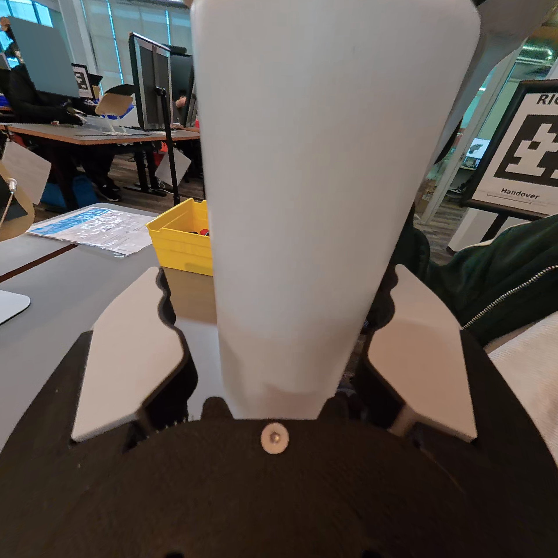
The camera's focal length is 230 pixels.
Give the depth of the bottle at column 305, row 187 relative to the camera. I'd estimate 5.7 cm.
Looking at this photo, what's the depth of pixel column 404, row 193? Roughly 6.5 cm from the viewpoint.
The yellow bin at column 181, row 241 or the dark green zipped sleeve at column 498, row 271, farther from camera? the yellow bin
